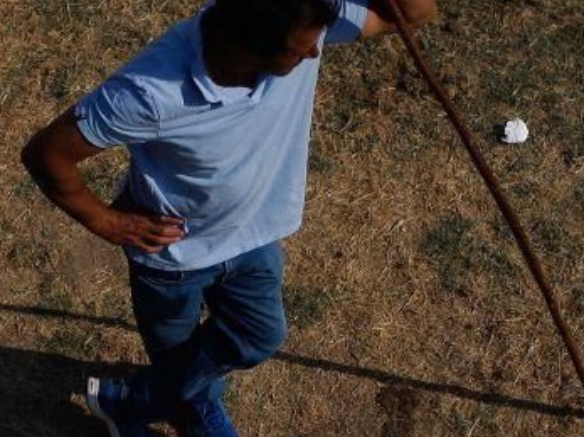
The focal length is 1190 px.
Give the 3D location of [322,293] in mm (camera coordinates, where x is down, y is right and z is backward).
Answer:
(360, 144, -5740)

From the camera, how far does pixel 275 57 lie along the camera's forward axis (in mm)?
3573

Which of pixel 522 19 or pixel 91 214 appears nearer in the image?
pixel 91 214

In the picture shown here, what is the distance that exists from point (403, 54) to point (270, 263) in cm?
254

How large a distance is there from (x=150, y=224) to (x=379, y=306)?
1.96m

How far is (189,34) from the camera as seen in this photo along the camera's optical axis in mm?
3736

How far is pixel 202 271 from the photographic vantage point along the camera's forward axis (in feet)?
13.9

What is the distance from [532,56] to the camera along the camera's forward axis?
21.9 feet

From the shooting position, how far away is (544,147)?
6.29 metres

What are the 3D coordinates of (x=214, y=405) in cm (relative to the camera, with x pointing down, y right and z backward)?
(80, -33, -502)

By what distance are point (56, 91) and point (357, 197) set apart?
1723mm

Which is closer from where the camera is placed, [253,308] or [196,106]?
[196,106]

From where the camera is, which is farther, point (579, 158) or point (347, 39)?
point (579, 158)

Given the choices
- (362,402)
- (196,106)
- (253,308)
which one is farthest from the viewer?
(362,402)

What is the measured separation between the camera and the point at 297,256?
19.2 ft

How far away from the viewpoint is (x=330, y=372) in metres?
5.50

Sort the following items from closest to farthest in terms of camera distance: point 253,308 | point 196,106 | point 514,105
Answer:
point 196,106
point 253,308
point 514,105

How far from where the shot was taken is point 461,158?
626 cm

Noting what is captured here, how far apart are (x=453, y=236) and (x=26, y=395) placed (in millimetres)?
2215

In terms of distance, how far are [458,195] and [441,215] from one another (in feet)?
0.53

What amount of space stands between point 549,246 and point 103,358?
2228mm

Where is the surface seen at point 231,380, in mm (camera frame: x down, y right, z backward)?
(746, -277, -5441)

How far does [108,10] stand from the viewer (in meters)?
6.75
